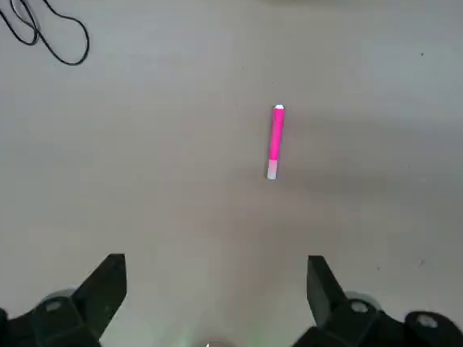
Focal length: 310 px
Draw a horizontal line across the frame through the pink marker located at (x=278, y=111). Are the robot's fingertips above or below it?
In the frame, the robot's fingertips are below the pink marker located at (x=278, y=111).

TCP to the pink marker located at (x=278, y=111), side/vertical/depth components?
8cm right, 8cm up and 39cm forward in the gripper frame.

